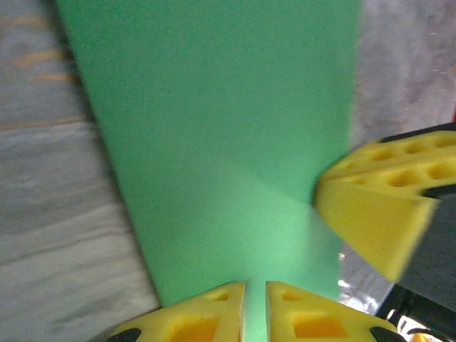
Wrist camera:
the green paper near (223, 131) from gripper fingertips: 2 inches
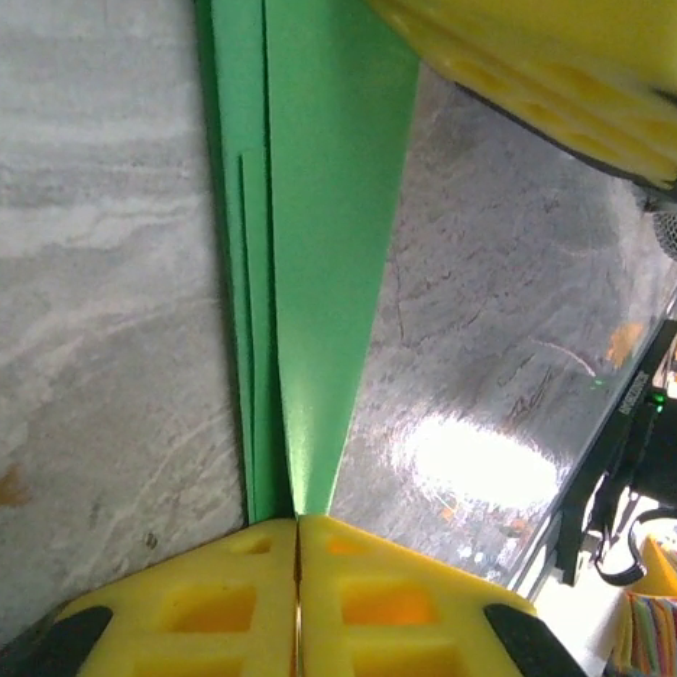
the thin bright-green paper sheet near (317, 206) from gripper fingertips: 2 inches
